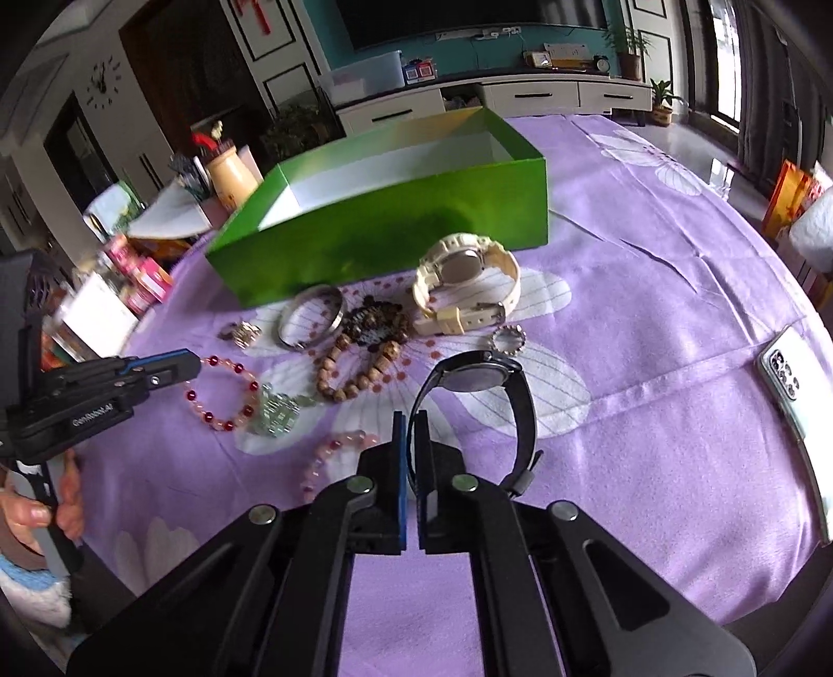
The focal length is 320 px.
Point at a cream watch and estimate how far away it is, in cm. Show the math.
Position in the image: (455, 262)
Endpoints: (465, 233), (466, 330)
Apparent span = sqrt((466 - 465)^2 + (330 - 233)^2) = 97 px
Real span: about 6.1 cm
Distance = focal length * real span / apparent span = 320 * 6.1 / 97 = 20.1 cm
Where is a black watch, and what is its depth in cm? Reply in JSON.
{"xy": [475, 370], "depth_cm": 13.0}
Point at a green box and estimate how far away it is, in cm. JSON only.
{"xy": [357, 208], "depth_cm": 20.2}
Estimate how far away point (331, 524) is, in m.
0.063
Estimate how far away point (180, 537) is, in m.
0.147
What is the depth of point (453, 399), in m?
0.172
